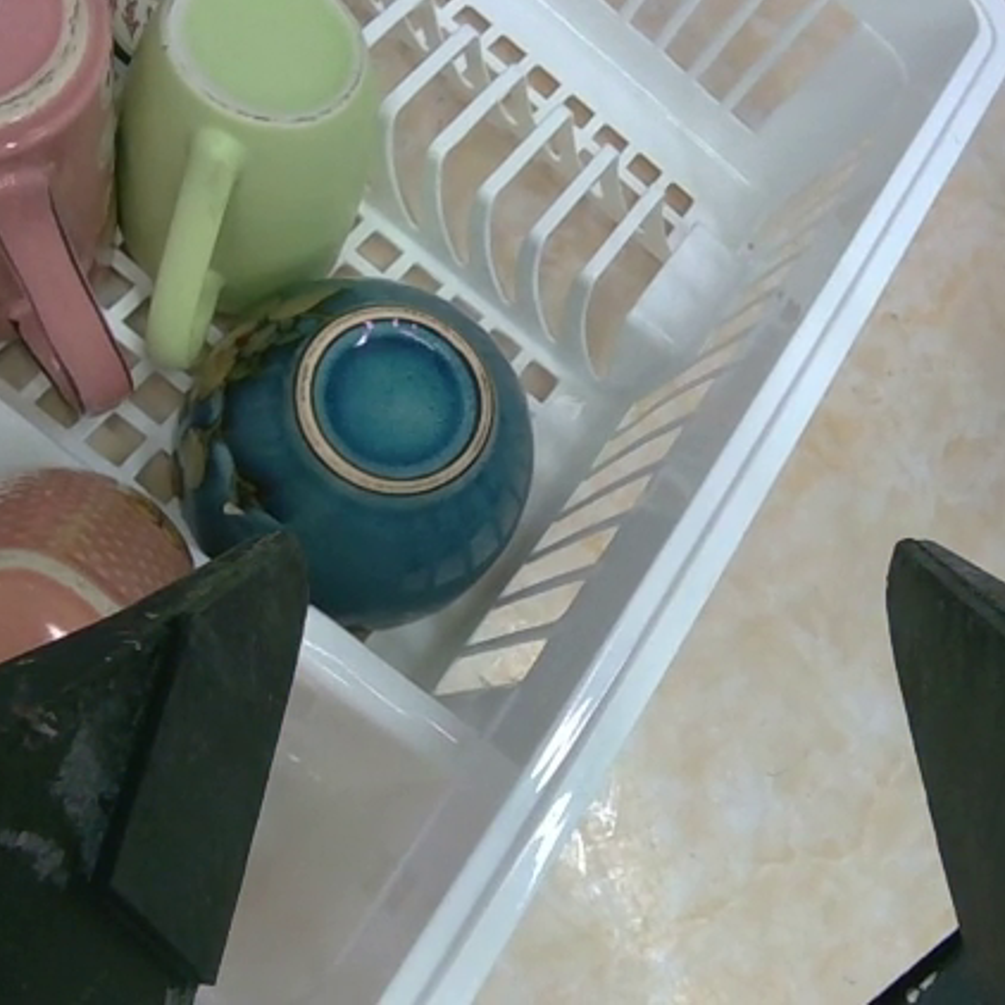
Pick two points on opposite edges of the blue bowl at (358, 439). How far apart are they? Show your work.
True span ≈ 11.1 cm
Edge pixels: (203, 362), (515, 526)
Apparent span = √((515 - 203)² + (526 - 362)²) = 352 px
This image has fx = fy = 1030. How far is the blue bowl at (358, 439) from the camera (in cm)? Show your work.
Distance = focal length × true span / apparent span = 1030 × 11.1 / 352 = 32.5 cm
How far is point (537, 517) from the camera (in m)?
0.385
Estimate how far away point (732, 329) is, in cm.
35.1
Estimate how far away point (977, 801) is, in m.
0.114
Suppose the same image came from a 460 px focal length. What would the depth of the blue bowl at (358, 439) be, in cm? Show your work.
Distance = focal length × true span / apparent span = 460 × 11.1 / 352 = 14.5 cm
